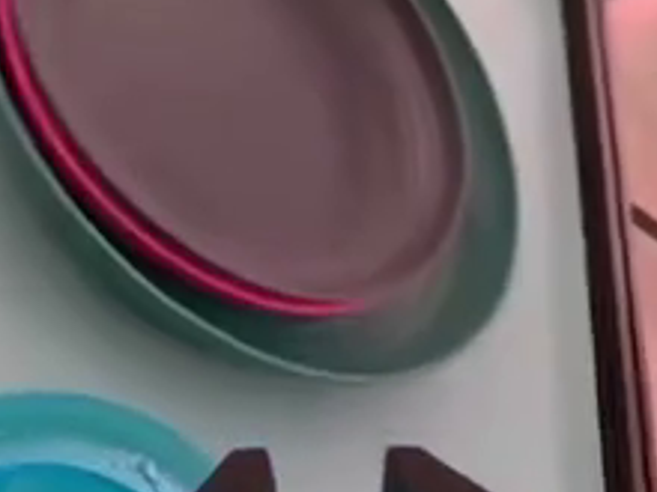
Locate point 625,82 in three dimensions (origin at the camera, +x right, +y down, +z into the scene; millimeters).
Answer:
(834, -458, 2934)

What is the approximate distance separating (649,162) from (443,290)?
8.415 feet

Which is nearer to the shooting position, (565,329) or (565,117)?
(565,329)

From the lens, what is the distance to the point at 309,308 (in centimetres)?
32.4

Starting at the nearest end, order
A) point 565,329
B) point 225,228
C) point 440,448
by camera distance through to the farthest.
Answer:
point 225,228, point 440,448, point 565,329

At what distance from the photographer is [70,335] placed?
0.998 ft

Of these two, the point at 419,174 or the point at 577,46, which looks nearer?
the point at 419,174

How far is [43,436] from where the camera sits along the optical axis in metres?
0.28

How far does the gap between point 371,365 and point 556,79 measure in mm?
313

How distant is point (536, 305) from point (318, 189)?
6.22 inches

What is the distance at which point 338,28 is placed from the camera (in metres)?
0.42

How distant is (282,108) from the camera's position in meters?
0.39

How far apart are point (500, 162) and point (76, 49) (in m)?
0.20

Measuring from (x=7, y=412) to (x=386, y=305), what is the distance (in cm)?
14.6

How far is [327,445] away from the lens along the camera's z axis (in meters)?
0.36

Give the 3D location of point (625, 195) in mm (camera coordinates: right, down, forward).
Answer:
(160, -26, 555)

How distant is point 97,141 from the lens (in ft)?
1.00

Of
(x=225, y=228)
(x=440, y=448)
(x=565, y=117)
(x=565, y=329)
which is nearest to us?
(x=225, y=228)

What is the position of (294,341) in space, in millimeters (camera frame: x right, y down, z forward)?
(-12, 32, 320)

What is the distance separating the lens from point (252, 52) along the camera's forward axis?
0.39m

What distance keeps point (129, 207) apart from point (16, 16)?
0.226ft

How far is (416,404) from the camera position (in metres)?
0.40

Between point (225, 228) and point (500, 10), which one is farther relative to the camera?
point (500, 10)
